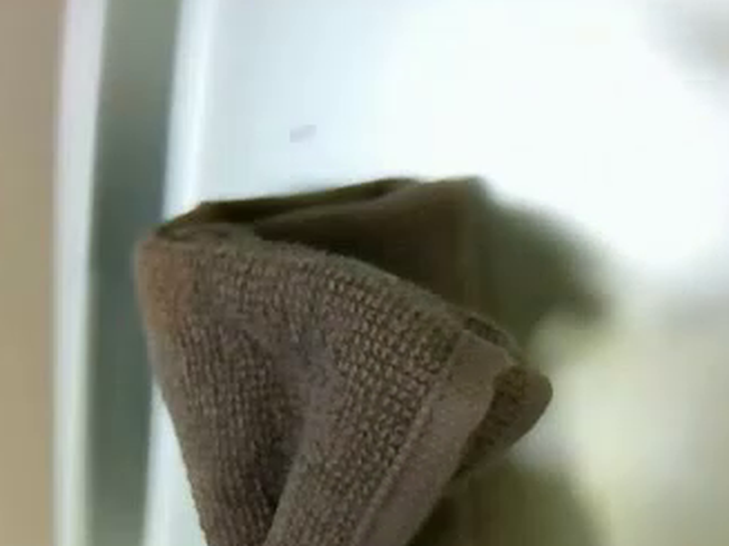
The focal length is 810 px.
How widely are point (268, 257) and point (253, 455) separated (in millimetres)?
30

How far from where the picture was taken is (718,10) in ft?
0.508

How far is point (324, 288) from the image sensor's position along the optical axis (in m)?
0.113

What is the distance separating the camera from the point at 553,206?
0.178m

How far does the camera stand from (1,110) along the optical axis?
0.772 ft

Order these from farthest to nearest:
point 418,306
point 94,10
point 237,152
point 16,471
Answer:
point 16,471
point 237,152
point 94,10
point 418,306

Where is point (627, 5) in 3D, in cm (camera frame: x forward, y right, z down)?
(16.2, 5.7, -5.8)

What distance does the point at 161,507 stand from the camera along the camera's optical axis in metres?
0.237

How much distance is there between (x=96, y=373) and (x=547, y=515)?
12.5 centimetres

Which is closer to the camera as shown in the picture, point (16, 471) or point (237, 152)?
point (237, 152)

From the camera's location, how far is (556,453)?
0.617 ft

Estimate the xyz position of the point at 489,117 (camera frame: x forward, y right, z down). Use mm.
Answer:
(179, 28, -35)

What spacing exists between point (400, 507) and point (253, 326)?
1.32 inches

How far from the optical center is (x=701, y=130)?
6.38 inches

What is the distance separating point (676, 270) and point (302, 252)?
0.092 m

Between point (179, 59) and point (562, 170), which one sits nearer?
point (562, 170)

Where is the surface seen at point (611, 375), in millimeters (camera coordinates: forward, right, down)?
(180, 57, 22)

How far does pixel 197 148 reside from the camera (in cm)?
20.8

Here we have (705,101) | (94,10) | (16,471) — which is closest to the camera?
(705,101)

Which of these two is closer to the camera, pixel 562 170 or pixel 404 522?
pixel 404 522

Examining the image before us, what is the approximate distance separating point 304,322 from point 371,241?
1.62 inches

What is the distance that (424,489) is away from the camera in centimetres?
10.8

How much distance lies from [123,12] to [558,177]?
0.109 m
